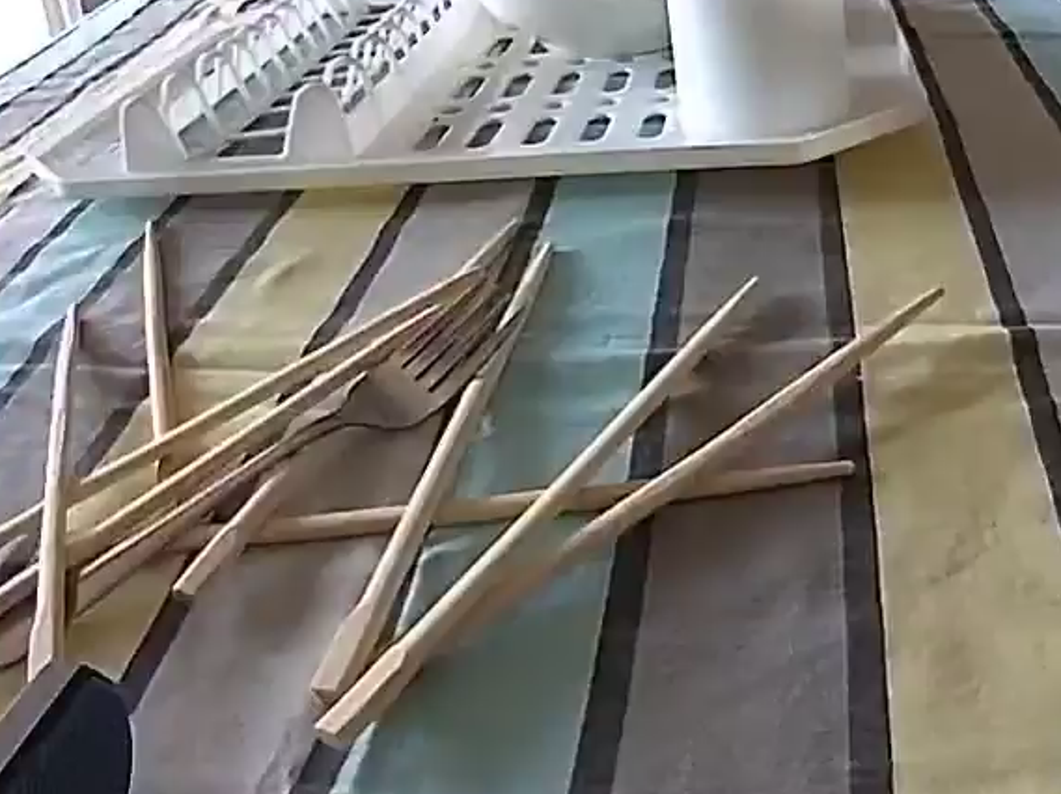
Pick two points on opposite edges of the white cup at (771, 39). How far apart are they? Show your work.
Real span ≈ 6.4 cm
Edges: (673, 51), (845, 31)
Span in the image = √((845 - 673)² + (51 - 31)²) = 173 px
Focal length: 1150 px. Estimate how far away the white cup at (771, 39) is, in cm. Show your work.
Depth = focal length · real span / span in the image = 1150 · 6.4 / 173 = 42.5 cm
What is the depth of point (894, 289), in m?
0.342
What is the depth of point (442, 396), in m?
0.305
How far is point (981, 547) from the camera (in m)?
0.245
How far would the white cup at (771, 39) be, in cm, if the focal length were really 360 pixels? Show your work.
Depth = focal length · real span / span in the image = 360 · 6.4 / 173 = 13.3 cm
